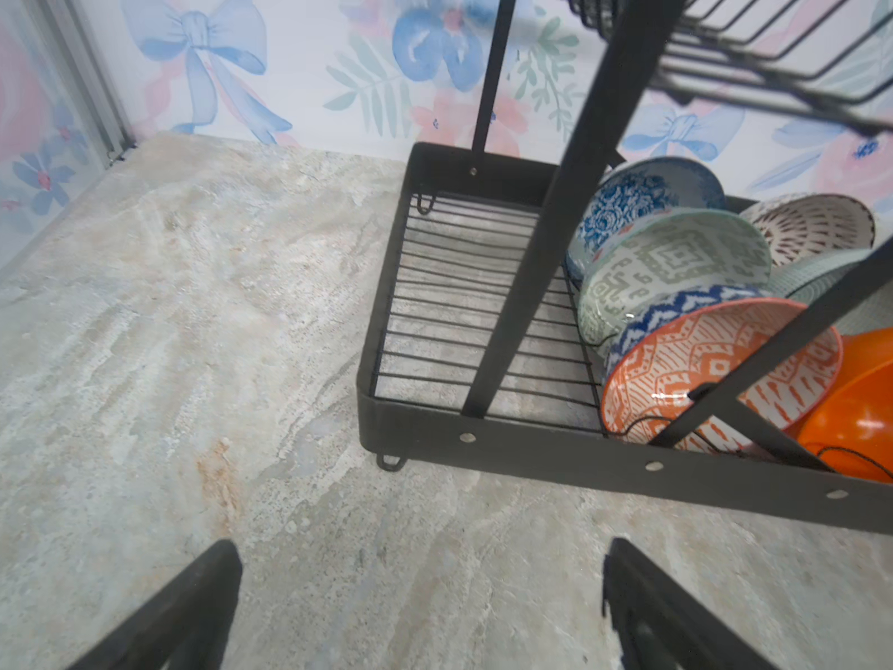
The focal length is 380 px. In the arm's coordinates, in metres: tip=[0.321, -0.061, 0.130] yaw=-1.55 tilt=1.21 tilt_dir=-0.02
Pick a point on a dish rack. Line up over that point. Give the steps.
Dish rack: at (477, 378)
Going straight down, the gripper lands at: (391, 633)
Offset right in the image ≈ 0.030 m
Offset up in the image ≈ 0.075 m
Image right, in the arm's axes = (cos(yaw), sin(yaw)) = (cos(-1.55), sin(-1.55)) = (0.021, -1.000)
Image up, in the arm's axes = (-sin(yaw), cos(yaw)) = (1.000, 0.021)
Move = offset right × image right + offset up × image up = 0.030 × (0.021, -1.000) + 0.075 × (1.000, 0.021) = (0.076, -0.028) m
Target = tip + move = (0.321, -0.061) + (0.076, -0.028) = (0.397, -0.089) m
Distance to move = √(0.076² + (-0.028)²) = 0.081 m
Lined up before moving (within 0.02 m)? 0.081 ≥ 0.02, so no
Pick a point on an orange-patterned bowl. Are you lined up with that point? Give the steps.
Orange-patterned bowl: at (700, 345)
Going straight down, the gripper lands at: (391, 633)
Offset right in the image ≈ 0.200 m
Offset up in the image ≈ 0.143 m
Image right, in the arm's axes = (cos(yaw), sin(yaw)) = (cos(-1.55), sin(-1.55)) = (0.021, -1.000)
Image up, in the arm's axes = (-sin(yaw), cos(yaw)) = (1.000, 0.021)
Move = offset right × image right + offset up × image up = 0.200 × (0.021, -1.000) + 0.143 × (1.000, 0.021) = (0.147, -0.197) m
Target = tip + move = (0.321, -0.061) + (0.147, -0.197) = (0.468, -0.258) m
Distance to move = √(0.147² + (-0.197)²) = 0.246 m
Lined up (within 0.02 m)? 0.246 ≥ 0.02, so no
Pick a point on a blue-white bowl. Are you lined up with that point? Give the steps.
Blue-white bowl: at (663, 182)
Going straight down, the gripper lands at: (391, 633)
Offset right in the image ≈ 0.206 m
Offset up in the image ≈ 0.270 m
Image right, in the arm's axes = (cos(yaw), sin(yaw)) = (cos(-1.55), sin(-1.55)) = (0.021, -1.000)
Image up, in the arm's axes = (-sin(yaw), cos(yaw)) = (1.000, 0.021)
Move = offset right × image right + offset up × image up = 0.206 × (0.021, -1.000) + 0.270 × (1.000, 0.021) = (0.274, -0.200) m
Target = tip + move = (0.321, -0.061) + (0.274, -0.200) = (0.595, -0.261) m
Distance to move = √(0.274² + (-0.200)²) = 0.339 m
Lined up (within 0.02 m)? 0.339 ≥ 0.02, so no
